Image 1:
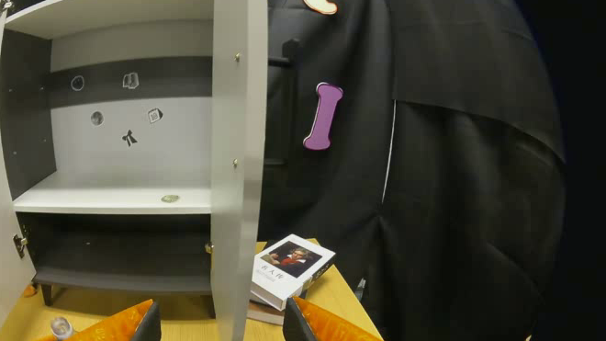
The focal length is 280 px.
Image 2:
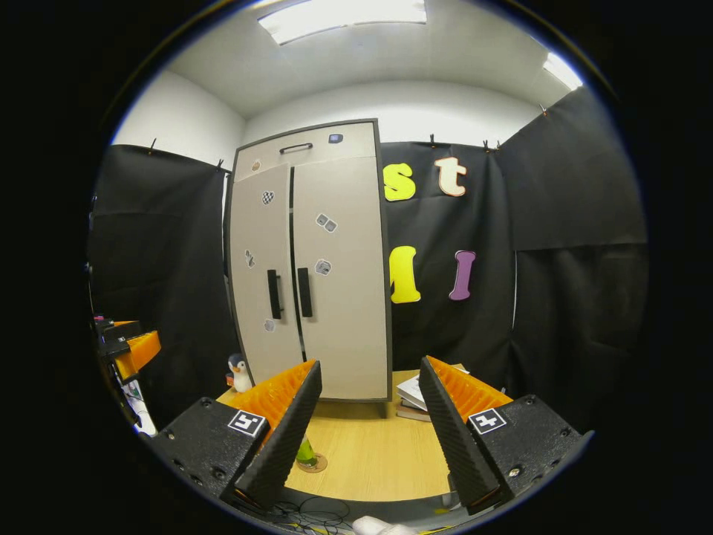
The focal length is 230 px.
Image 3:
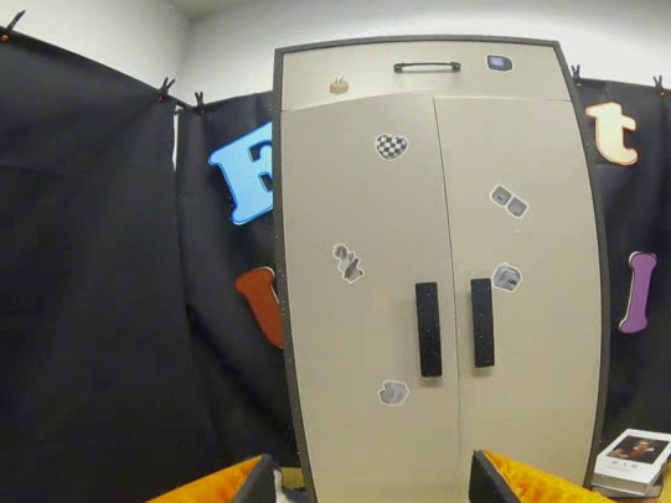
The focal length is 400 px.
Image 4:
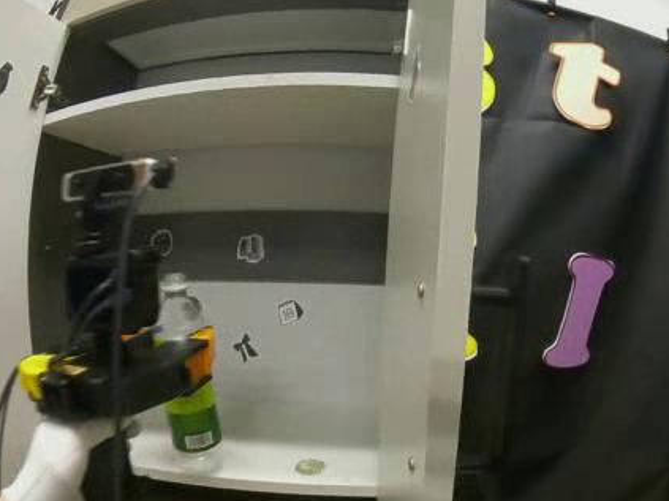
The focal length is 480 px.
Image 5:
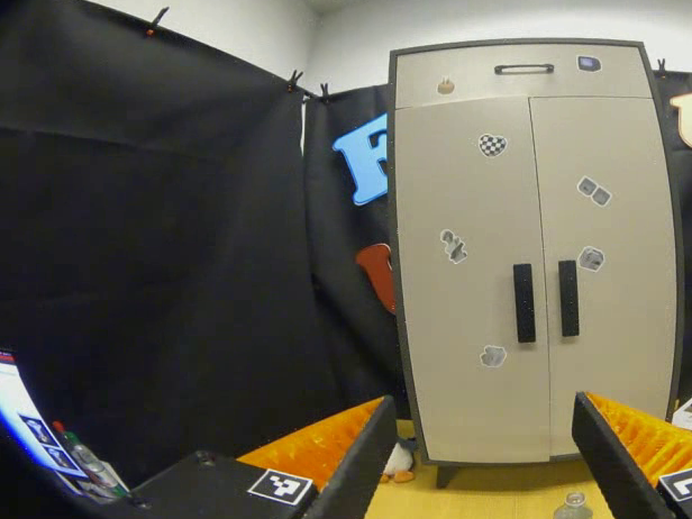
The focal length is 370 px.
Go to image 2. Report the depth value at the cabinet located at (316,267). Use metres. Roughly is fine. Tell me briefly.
0.57 meters.

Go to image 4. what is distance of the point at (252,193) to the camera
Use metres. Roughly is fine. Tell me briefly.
Somewhere near 0.65 meters.

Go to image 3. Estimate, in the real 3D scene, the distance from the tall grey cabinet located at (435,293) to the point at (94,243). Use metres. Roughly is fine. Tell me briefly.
0.87 meters or so.

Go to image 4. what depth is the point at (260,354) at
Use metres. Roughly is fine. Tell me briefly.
Maybe 0.64 meters.

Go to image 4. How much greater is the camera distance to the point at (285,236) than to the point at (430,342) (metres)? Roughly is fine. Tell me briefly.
Just about 0.46 meters.

